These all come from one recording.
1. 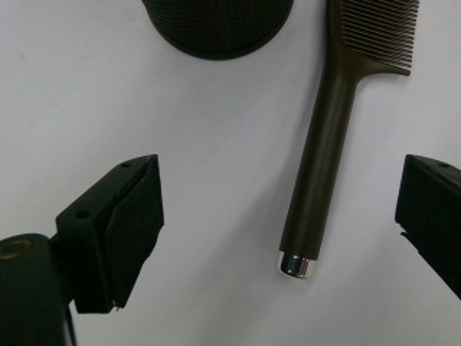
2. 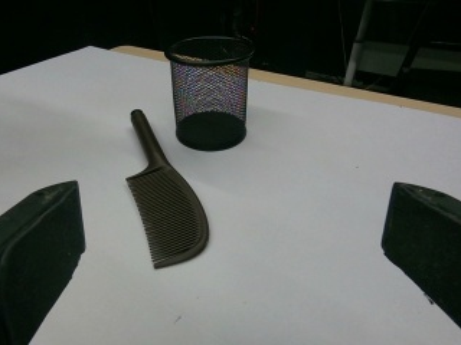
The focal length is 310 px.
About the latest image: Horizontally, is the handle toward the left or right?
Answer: left
